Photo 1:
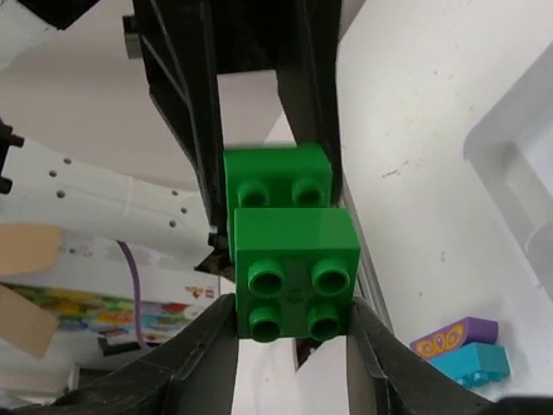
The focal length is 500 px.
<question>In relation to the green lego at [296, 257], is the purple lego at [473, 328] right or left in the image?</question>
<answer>right</answer>
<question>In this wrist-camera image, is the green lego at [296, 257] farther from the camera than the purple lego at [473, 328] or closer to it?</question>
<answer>closer</answer>
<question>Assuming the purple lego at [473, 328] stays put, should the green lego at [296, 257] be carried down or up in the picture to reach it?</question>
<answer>down</answer>
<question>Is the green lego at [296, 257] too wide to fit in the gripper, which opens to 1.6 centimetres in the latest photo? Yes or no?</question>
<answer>yes</answer>
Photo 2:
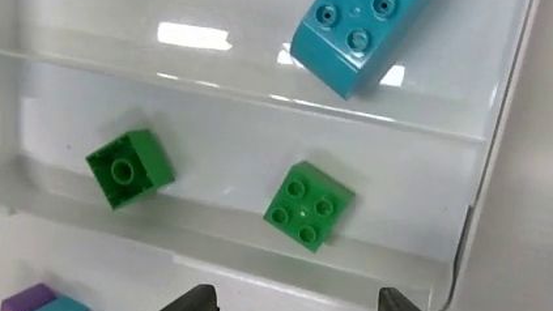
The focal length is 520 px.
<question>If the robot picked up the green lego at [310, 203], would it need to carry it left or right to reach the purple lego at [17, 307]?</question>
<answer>left</answer>
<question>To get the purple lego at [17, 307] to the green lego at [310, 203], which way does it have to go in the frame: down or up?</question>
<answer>up</answer>
